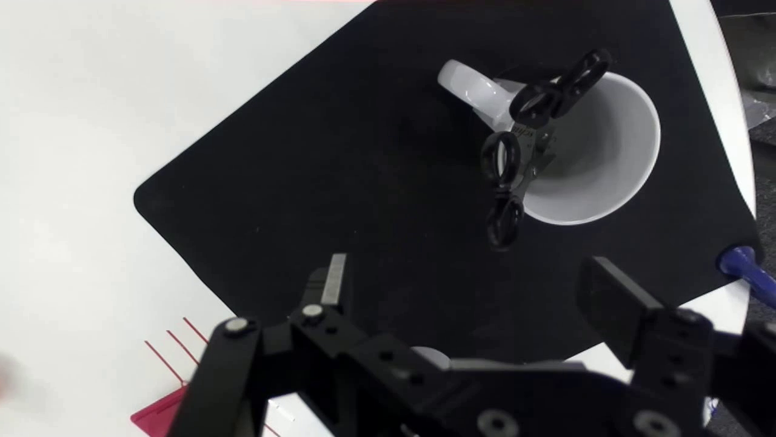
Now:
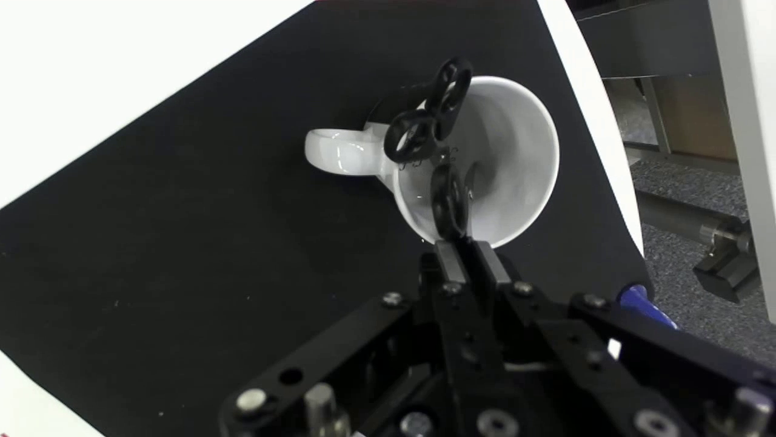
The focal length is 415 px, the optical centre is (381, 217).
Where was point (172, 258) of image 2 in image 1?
[298, 196]
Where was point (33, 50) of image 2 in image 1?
[202, 30]
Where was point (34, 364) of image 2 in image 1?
[204, 269]
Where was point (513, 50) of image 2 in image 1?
[618, 1]
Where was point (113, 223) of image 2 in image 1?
[256, 166]
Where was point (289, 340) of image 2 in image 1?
[387, 270]
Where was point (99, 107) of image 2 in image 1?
[247, 73]
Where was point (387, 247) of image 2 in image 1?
[476, 195]
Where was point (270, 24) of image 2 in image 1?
out of view
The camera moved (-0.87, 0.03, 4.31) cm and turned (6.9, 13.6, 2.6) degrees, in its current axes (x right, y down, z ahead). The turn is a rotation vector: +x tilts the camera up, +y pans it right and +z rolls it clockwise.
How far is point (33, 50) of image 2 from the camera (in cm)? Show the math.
Match in image 1: (202, 30)
Lens distortion: small
With the camera's turn undone = (202, 30) rotated by (-6.9, -13.6, -2.6) degrees = (73, 76)
Disparity in x = 73 - 33 = 40 px
Pixels from centre = 73 - 381 = -308 px
Depth = (focal length × move right - pixels from centre × move ahead) / disparity = (415 × (-0.87) - (-308) × 4.31) / 40 = (-361.05 - (-1327.48)) / 40 = 966.43 / 40 = 24.2 cm
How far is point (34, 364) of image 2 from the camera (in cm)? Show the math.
Match in image 1: (204, 269)
Lens distortion: small
With the camera's turn undone = (204, 269) rotated by (-6.9, -13.6, -2.6) degrees = (69, 345)
Disparity in x = 69 - 34 = 35 px
Pixels from centre = 69 - 381 = -312 px
Depth = (focal length × move right - pixels from centre × move ahead) / disparity = (415 × (-0.87) - (-312) × 4.31) / 35 = (-361.05 - (-1344.72)) / 35 = 983.67 / 35 = 28.1 cm
